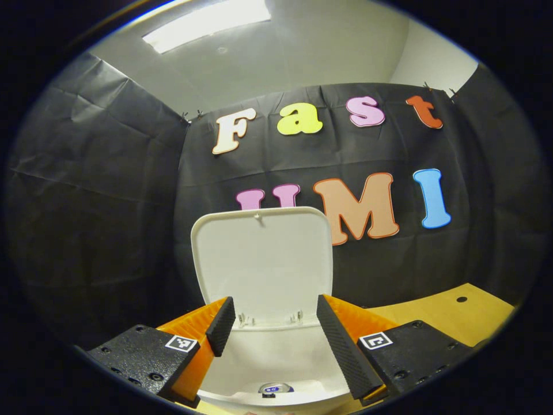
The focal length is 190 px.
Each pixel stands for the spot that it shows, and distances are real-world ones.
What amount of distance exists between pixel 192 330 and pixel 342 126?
91.4 centimetres

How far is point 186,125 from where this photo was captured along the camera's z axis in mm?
1010

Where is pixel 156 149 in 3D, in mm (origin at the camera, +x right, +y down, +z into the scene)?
(-632, -349, 765)

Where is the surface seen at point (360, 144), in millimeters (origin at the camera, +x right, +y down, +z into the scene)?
(371, -315, 703)

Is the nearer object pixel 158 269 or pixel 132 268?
pixel 132 268

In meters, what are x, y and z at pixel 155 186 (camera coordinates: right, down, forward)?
(-0.620, -0.124, 0.780)

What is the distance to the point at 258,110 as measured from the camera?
88.3cm

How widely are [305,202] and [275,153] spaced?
0.300 meters

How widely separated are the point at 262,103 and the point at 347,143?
554 millimetres

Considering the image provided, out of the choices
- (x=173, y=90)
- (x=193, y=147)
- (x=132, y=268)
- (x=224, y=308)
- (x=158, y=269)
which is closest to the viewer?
(x=224, y=308)

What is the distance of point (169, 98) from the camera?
144.2 centimetres

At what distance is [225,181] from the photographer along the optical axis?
88.8 cm

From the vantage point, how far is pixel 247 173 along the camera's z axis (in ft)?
2.800

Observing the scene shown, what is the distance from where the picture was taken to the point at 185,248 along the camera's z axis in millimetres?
924

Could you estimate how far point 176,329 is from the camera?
0.076m

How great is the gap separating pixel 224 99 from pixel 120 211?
1537 mm

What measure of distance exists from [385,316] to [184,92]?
8.372 ft

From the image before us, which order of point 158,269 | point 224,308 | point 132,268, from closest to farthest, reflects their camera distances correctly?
point 224,308 < point 132,268 < point 158,269

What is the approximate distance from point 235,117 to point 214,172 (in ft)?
1.271

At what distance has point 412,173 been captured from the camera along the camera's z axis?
0.615m

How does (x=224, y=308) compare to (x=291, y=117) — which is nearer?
(x=224, y=308)

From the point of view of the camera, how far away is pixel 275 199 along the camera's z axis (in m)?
0.802

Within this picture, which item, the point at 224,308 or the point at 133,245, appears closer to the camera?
the point at 224,308
